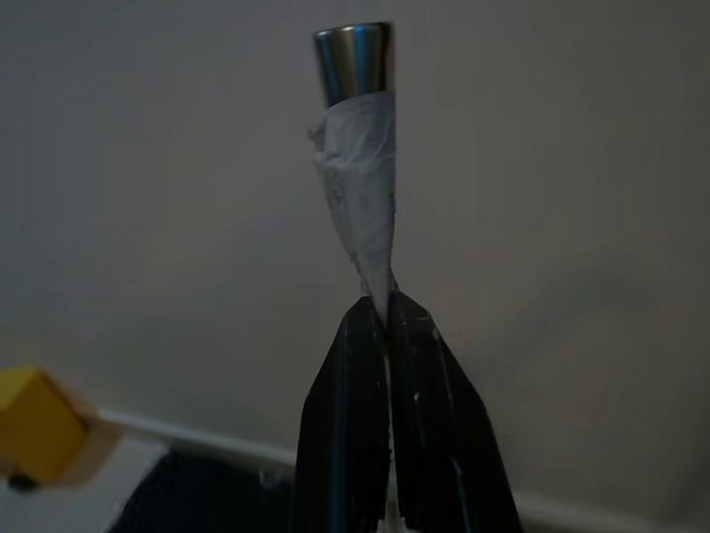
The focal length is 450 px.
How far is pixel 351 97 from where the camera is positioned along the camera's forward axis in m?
0.08

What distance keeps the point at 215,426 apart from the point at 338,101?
0.96 meters

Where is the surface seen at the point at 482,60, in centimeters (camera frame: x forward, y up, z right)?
(34.4, 16.2, 9.8)

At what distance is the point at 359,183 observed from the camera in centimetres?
8.9

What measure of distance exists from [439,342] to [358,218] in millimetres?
30

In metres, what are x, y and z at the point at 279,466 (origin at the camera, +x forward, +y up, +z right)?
(0.908, -0.407, -0.159)

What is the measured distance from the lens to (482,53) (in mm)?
341

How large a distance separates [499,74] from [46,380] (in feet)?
4.10

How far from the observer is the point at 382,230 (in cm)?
9.4

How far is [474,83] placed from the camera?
0.36 meters

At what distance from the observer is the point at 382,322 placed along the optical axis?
9.4 cm

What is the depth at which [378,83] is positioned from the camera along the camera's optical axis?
0.268 feet

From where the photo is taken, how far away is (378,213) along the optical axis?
3.62 inches

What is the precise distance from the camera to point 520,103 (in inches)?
13.92

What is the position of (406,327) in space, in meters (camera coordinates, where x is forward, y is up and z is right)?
(0.087, -0.011, 0.010)
